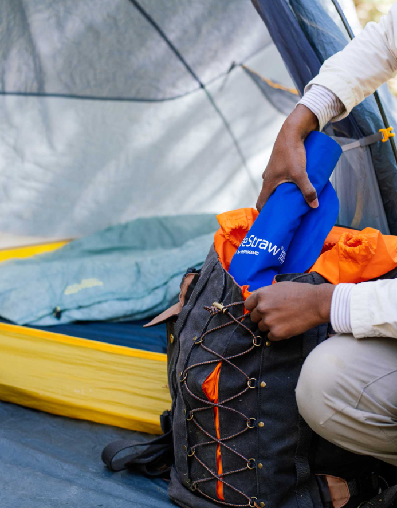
<question>The lifestraw water filter bag located at (290, 223): less than 2 feet from camera?
A. No B. Yes</question>
<answer>A. No</answer>
<question>Point (75, 400): less than 10 feet from camera?
A. No B. Yes</question>
<answer>B. Yes</answer>
<question>Point (198, 321): less than 2 feet from camera?
A. Yes B. No</question>
<answer>B. No</answer>
<question>Point (194, 374): less than 2 feet from camera?
A. No B. Yes</question>
<answer>A. No</answer>
<question>The ribbed shirt cuff located at (341, 308): less than 2 feet from camera?
A. No B. Yes</question>
<answer>A. No</answer>
